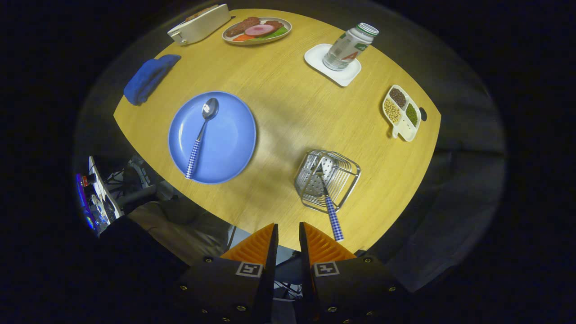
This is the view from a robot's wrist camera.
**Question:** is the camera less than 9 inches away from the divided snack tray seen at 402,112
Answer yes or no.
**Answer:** no

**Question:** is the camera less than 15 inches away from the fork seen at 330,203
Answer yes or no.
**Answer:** yes

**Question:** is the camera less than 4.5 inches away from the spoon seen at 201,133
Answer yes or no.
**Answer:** no

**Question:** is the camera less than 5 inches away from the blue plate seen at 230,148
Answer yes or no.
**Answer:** no

